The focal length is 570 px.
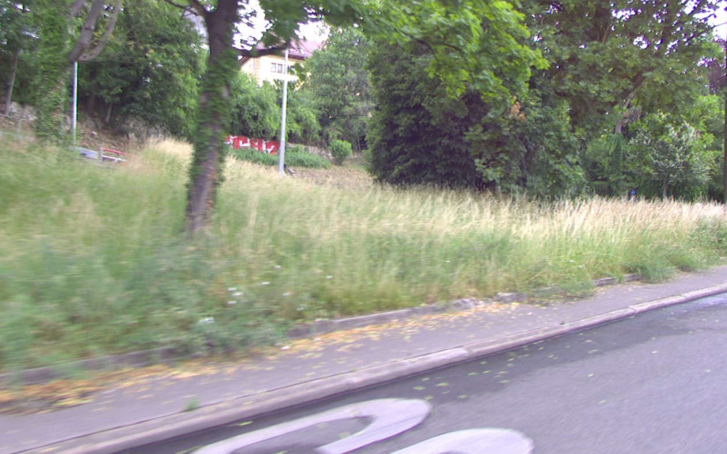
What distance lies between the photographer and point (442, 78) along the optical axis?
13566 mm

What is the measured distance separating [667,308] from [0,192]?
40.7 feet

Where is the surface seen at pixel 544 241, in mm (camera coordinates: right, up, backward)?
(3344, -257, -10852)

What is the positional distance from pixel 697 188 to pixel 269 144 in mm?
42140

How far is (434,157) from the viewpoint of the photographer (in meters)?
28.5

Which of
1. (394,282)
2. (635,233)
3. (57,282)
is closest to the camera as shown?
(57,282)

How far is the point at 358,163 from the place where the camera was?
6511 centimetres

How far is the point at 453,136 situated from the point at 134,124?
1339 inches

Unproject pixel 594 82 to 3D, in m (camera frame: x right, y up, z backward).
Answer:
(6.45, 3.90, -16.25)

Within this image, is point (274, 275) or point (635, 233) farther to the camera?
point (635, 233)

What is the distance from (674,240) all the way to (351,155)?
57233 millimetres

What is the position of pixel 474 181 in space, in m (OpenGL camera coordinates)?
(5.23, 2.09, -27.48)

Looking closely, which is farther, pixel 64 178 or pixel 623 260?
pixel 64 178

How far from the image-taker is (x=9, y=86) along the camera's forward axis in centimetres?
3441

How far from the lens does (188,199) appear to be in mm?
9047

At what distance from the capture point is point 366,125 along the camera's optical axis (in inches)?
1249

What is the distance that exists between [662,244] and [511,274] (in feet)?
17.0

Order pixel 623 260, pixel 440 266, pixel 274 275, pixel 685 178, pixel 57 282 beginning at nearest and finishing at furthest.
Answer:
pixel 57 282
pixel 274 275
pixel 440 266
pixel 623 260
pixel 685 178

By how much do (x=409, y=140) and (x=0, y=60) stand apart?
86.0ft

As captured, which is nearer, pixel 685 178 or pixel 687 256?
pixel 687 256

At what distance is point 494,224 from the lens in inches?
468

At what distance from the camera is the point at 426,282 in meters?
7.84

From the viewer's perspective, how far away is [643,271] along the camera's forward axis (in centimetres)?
1177
